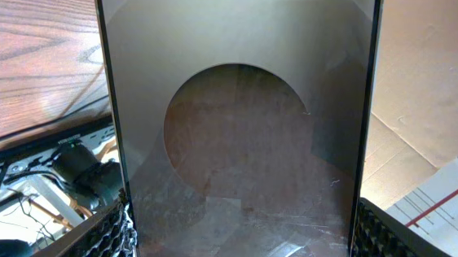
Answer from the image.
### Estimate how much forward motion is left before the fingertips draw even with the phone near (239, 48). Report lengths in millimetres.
8mm

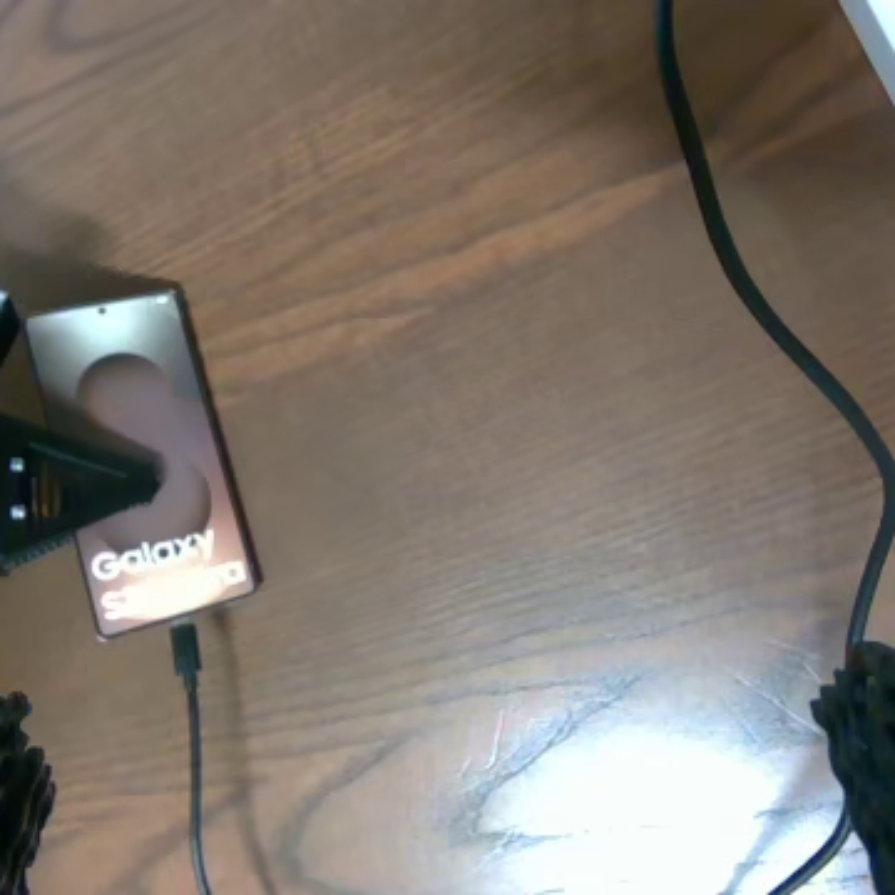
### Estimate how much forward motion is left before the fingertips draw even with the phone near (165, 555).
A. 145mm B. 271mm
B. 271mm

